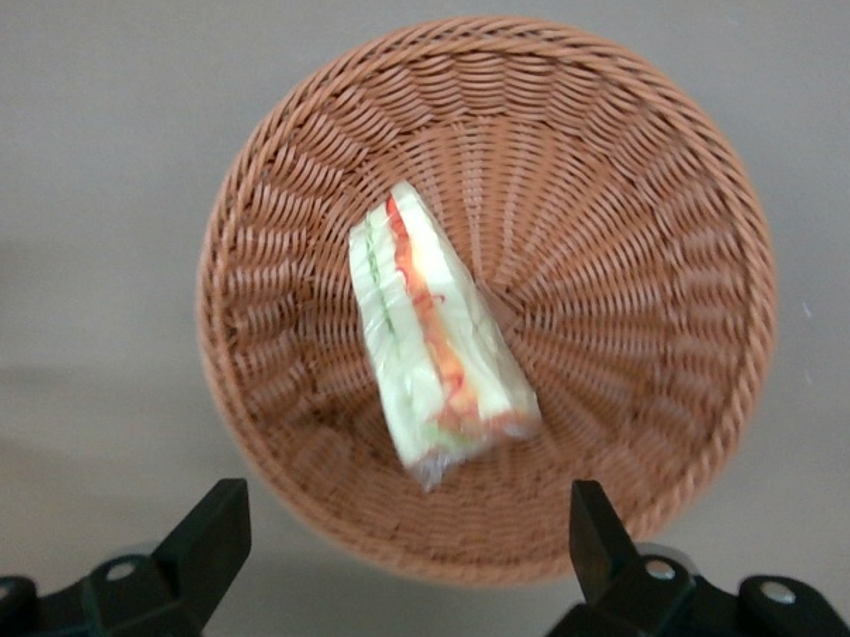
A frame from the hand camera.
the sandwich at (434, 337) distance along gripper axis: 7.3 cm
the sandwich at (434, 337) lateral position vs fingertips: Right 0.4 cm
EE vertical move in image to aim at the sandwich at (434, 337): Up
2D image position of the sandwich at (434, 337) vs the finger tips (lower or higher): Higher
